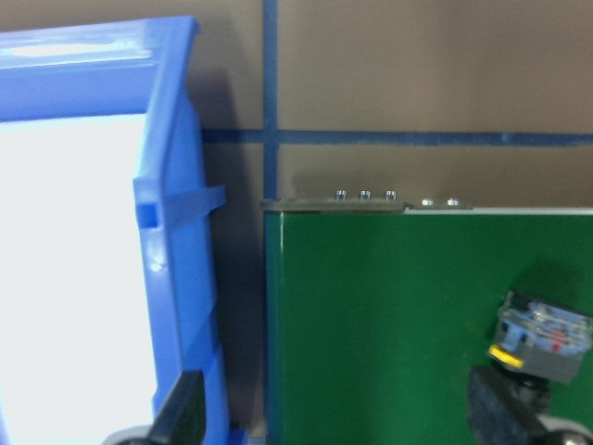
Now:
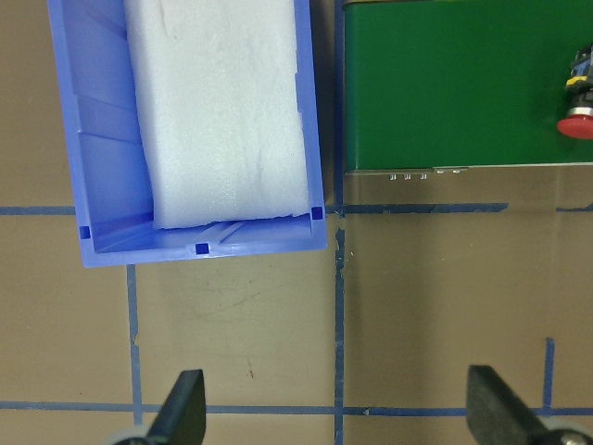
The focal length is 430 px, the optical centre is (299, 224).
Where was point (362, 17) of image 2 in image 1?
[290, 235]
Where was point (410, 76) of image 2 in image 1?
[363, 325]
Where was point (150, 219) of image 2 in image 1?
out of view
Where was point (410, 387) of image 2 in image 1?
out of view
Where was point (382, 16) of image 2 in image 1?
[320, 235]
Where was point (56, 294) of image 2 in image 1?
out of view
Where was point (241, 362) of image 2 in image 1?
out of view
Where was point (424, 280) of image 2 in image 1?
out of view
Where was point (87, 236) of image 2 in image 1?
out of view
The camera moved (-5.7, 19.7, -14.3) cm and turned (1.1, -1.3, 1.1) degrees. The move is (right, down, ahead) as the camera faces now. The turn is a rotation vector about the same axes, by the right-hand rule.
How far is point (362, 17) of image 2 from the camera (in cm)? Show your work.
In image 1: (290, 235)
Lens distortion: small
Without the rotation = (290, 235) rotated by (-1.1, 1.3, -1.1) degrees = (300, 243)
Shift in y = 243 − 17 = 226 px
Pixels from centre = 243 − 224 = 19 px
Depth = (focal length × move down − pixels from centre × move ahead) / shift = (430 × 19.7 − 19 × (-14.3)) / 226 = (8471 − (-271.7)) / 226 = 8742.7 / 226 = 38.7 cm
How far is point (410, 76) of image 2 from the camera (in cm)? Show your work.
In image 1: (363, 325)
Lens distortion: small
Without the rotation = (363, 325) rotated by (-1.1, 1.3, -1.1) degrees = (375, 333)
Shift in y = 333 − 76 = 257 px
Pixels from centre = 333 − 224 = 109 px
Depth = (focal length × move down − pixels from centre × move ahead) / shift = (430 × 19.7 − 109 × (-14.3)) / 257 = (8471 − (-1558.7)) / 257 = 10029.7 / 257 = 39.0 cm
